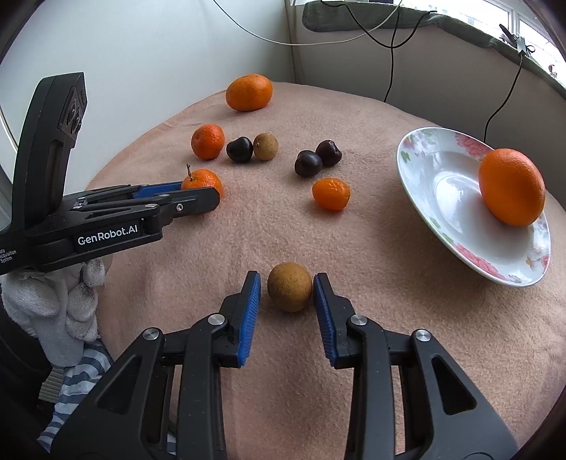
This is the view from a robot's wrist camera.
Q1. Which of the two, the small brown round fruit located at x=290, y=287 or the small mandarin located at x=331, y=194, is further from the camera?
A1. The small mandarin, I'd say.

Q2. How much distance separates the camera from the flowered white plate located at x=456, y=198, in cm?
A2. 14.9 cm from the camera.

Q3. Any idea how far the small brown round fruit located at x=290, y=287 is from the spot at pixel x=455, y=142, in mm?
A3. Estimated: 224 mm.

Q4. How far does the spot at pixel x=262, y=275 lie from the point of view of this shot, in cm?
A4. The depth is 13.5 cm.

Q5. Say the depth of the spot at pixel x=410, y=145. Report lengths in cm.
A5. 16.1 cm.

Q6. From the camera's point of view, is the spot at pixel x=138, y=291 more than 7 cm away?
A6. yep

